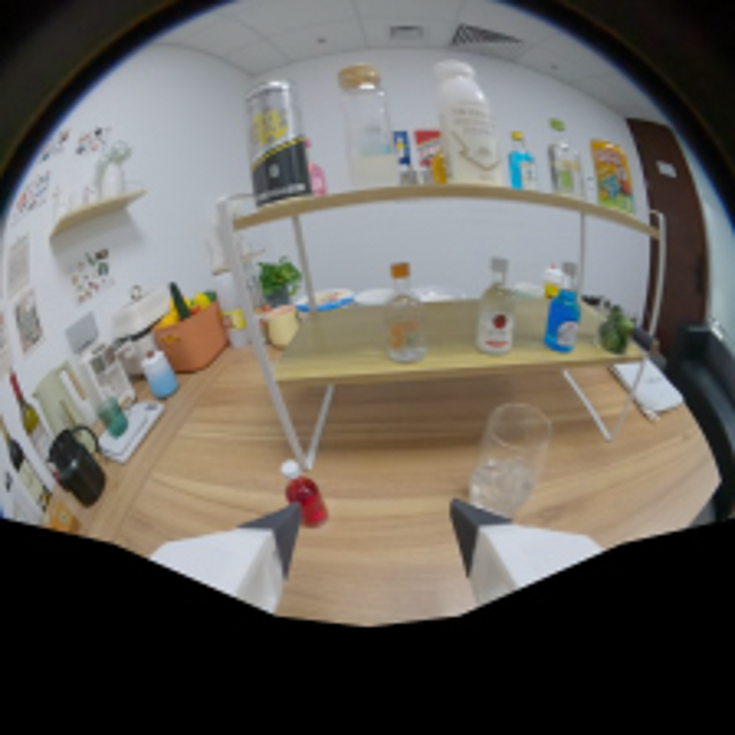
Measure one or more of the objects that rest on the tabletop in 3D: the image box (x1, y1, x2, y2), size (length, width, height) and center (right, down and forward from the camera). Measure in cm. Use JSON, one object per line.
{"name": "small red bottle", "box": [282, 459, 328, 528], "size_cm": [3.2, 2.9, 9.8], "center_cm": [-6.7, 14.3, 28.4]}

